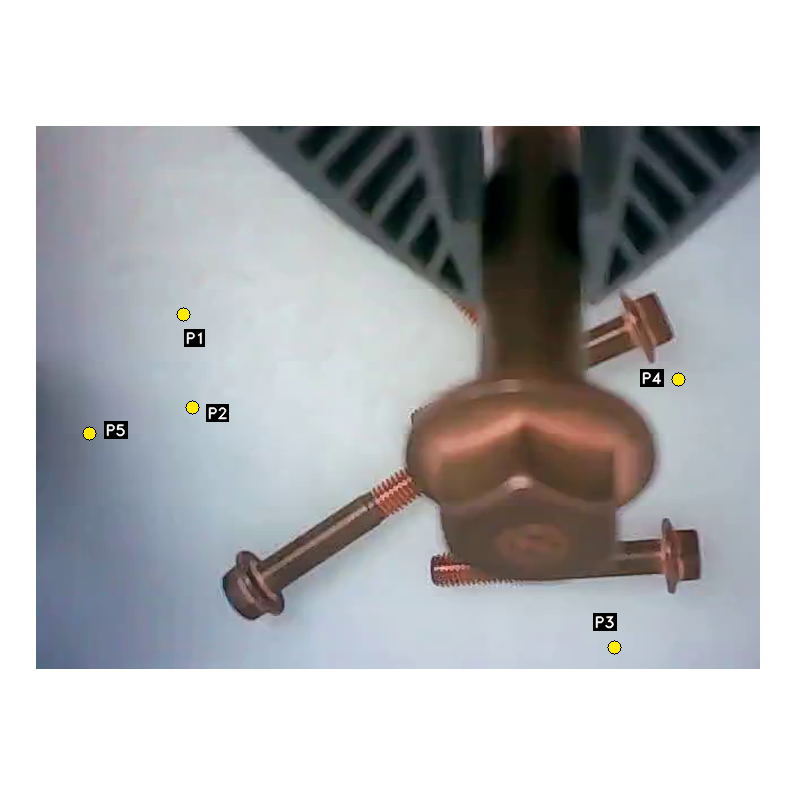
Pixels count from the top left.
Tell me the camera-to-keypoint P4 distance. 30.3 cm
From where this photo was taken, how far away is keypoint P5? 32.1 cm
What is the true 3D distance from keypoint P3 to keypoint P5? 33.4 cm
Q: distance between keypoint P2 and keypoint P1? 6.2 cm
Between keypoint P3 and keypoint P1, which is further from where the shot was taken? keypoint P1
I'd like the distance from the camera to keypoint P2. 32.0 cm
